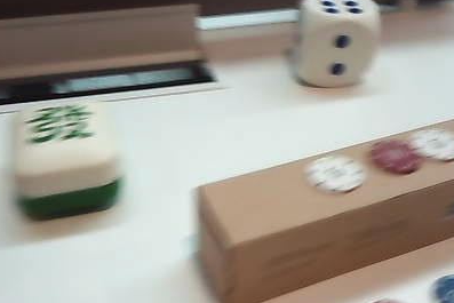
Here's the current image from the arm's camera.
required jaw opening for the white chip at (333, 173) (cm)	4
